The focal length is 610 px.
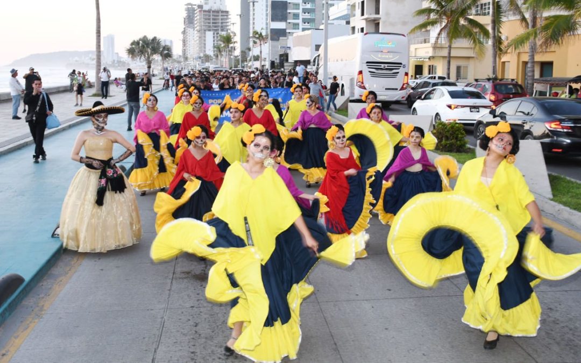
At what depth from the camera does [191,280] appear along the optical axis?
22.0 ft

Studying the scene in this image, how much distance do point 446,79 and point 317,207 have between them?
3470 cm

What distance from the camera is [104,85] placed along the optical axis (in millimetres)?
34688

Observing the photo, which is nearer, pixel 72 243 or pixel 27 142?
pixel 72 243

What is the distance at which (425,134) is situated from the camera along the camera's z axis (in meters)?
8.97

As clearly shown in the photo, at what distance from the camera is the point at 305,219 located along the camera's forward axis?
5.02 meters

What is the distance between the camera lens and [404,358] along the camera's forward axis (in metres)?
4.79

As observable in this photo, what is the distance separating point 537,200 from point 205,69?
68.2 meters

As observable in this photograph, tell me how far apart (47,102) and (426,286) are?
10961 mm

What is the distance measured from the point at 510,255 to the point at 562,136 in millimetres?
9778

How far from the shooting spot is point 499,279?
15.3 ft

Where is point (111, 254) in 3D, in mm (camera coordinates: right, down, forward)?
(-2227, 908, 7633)

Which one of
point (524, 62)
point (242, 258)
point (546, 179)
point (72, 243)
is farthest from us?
point (524, 62)

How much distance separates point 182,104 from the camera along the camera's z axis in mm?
13547

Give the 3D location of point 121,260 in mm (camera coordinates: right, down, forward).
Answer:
(-2031, 952, 7402)

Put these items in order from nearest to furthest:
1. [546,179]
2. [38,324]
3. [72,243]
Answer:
1. [38,324]
2. [72,243]
3. [546,179]

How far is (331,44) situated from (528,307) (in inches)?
1264

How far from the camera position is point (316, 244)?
4.68m

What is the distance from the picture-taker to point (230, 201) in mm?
4531

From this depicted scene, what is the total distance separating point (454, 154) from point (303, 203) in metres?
10.0

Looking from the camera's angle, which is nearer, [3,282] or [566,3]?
[3,282]

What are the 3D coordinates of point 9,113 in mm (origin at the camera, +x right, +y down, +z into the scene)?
(-11294, -2745, 24703)
